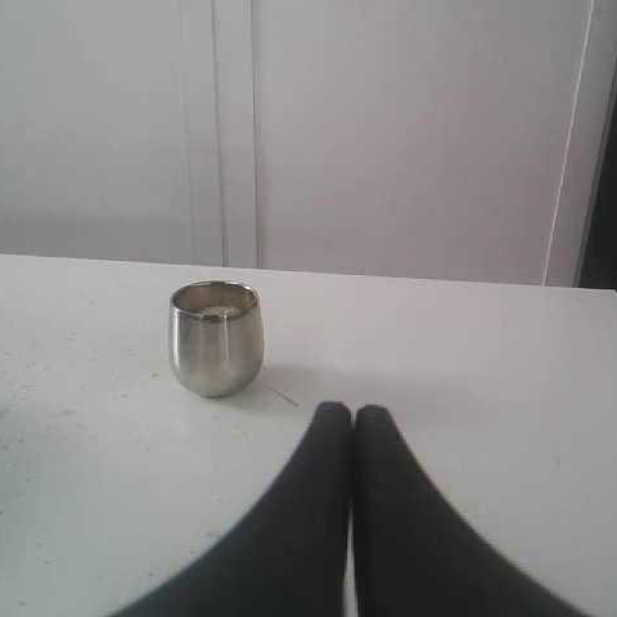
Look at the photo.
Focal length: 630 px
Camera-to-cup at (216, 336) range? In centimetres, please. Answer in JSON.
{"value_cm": 49.3}
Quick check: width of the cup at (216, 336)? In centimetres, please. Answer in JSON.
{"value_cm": 7.5}
